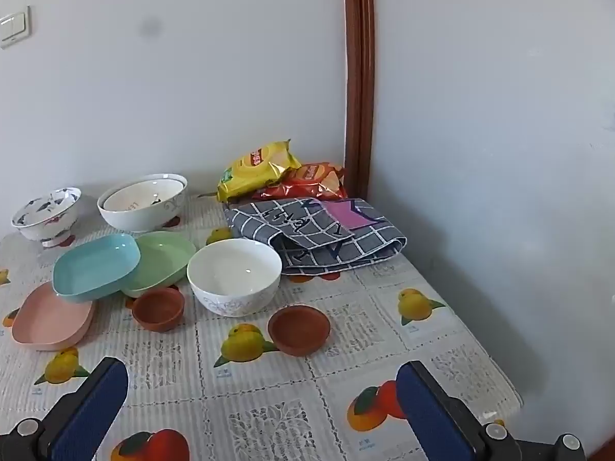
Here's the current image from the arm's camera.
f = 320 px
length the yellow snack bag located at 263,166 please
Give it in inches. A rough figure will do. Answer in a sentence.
Taking its longest dimension, the yellow snack bag located at 263,166 measures about 7 inches.
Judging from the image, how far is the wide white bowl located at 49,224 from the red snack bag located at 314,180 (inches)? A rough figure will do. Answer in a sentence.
The wide white bowl located at 49,224 and the red snack bag located at 314,180 are 22 inches apart.
